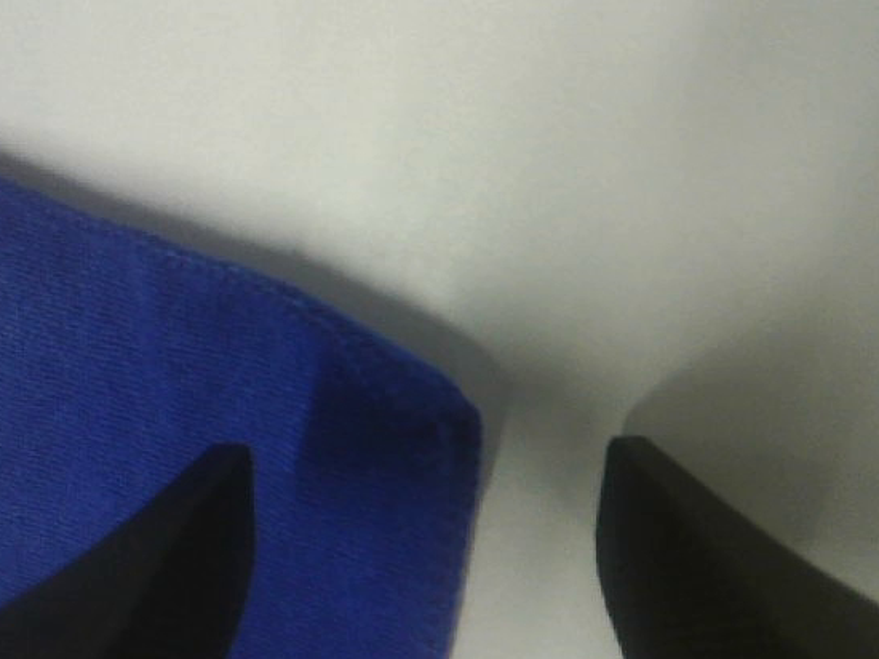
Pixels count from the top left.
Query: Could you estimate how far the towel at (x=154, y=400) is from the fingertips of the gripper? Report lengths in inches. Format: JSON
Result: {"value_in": 2}
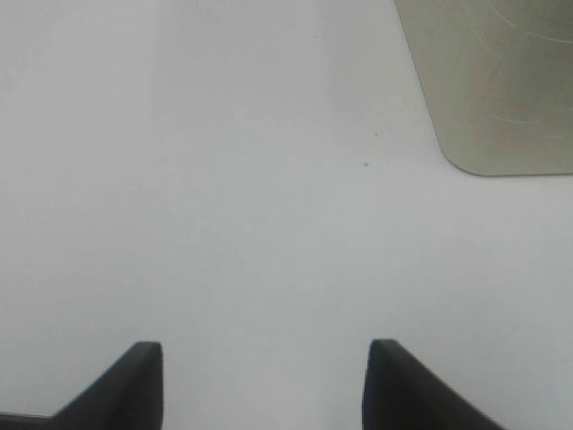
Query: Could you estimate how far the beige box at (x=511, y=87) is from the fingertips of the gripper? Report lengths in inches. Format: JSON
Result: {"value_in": 12}
